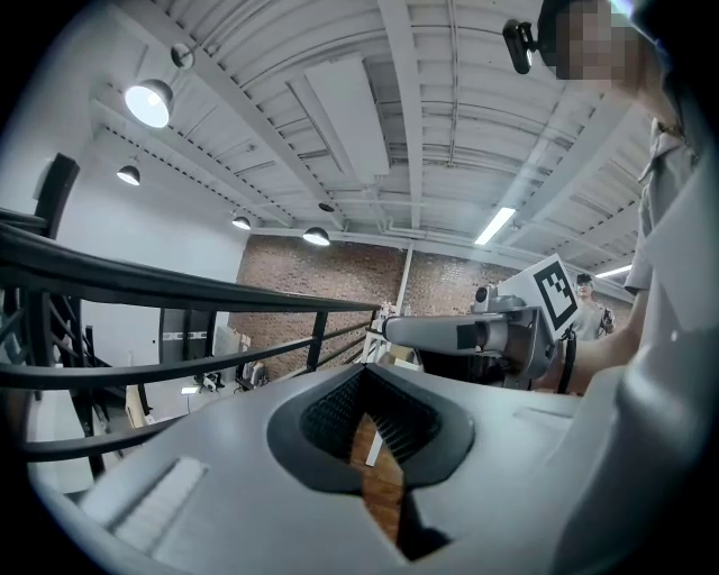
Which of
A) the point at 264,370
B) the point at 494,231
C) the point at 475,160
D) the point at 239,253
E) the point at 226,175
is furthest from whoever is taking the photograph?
the point at 239,253

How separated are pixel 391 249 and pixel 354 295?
1395 millimetres

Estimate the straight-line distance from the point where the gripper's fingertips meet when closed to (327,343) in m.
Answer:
4.175

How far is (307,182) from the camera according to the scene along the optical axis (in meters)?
2.602

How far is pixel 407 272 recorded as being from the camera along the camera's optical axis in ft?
11.880

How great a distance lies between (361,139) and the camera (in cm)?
151.1

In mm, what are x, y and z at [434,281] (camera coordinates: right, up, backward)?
(1606, 15, -3566)

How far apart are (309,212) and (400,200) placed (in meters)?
2.597

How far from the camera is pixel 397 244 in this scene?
3854 millimetres

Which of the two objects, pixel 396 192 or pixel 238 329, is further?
pixel 238 329

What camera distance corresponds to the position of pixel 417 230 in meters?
3.275

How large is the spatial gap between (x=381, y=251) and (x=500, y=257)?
2785mm

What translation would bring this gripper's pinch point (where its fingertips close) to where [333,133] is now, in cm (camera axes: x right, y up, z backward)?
(-31.1, 167.2, -137.4)

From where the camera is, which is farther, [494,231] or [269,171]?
[269,171]

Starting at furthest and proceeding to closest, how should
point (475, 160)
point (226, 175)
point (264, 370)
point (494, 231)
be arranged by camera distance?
point (264, 370) → point (226, 175) → point (494, 231) → point (475, 160)

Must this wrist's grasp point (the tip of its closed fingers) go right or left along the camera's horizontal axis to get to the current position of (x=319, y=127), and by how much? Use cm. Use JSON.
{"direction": "left", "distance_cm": 44.2}

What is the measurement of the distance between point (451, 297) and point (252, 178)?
16.487 feet

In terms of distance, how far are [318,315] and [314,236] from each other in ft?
7.634

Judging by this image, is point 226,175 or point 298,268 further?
point 298,268

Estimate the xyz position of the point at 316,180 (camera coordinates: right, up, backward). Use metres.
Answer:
(-0.827, 1.884, -2.818)

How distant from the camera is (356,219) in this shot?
13.893 ft

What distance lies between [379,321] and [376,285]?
91.07 inches

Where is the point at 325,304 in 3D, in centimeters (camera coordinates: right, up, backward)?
(-19.1, -12.2, -89.1)

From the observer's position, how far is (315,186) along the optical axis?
2.838 m

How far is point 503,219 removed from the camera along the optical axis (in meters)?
1.752

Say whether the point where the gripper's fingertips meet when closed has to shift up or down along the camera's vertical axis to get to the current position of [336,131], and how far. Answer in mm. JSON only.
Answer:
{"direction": "up", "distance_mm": 1635}

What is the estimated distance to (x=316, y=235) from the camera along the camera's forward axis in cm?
287.9
